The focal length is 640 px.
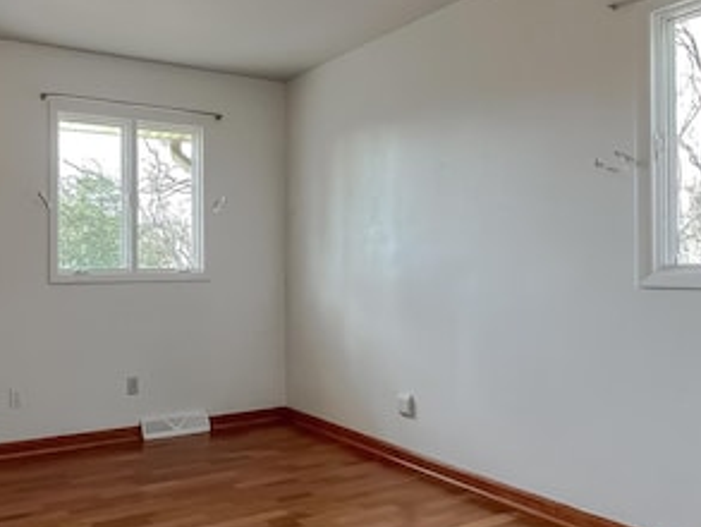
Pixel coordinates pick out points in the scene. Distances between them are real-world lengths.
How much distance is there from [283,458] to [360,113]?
236 cm

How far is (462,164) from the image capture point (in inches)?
147

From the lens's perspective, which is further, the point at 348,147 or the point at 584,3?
the point at 348,147

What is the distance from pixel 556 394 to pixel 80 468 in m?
2.71

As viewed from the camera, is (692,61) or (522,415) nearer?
(692,61)

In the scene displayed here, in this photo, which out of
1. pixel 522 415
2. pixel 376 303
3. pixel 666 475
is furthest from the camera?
pixel 376 303

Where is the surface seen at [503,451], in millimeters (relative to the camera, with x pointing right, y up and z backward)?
(758, -983, -3471)

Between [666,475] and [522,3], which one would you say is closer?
[666,475]

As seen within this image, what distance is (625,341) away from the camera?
9.84ft

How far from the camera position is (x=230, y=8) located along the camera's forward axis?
3.57m

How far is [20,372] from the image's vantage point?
383 cm

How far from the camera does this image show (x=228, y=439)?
4.42m

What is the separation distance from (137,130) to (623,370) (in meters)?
3.36

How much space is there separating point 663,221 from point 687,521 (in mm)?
1213

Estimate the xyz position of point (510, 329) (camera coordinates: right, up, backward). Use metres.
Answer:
(0.79, -0.34, -3.46)

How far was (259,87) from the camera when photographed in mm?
5012

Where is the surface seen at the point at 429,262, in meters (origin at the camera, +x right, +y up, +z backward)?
(0.43, 0.00, -3.93)

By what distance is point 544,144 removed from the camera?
10.9 ft

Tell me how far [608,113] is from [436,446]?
6.55 feet

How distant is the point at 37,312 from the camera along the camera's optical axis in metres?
3.92

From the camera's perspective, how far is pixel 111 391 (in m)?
4.21

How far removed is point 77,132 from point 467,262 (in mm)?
2705

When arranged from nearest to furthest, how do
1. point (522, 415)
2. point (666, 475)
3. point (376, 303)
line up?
point (666, 475)
point (522, 415)
point (376, 303)
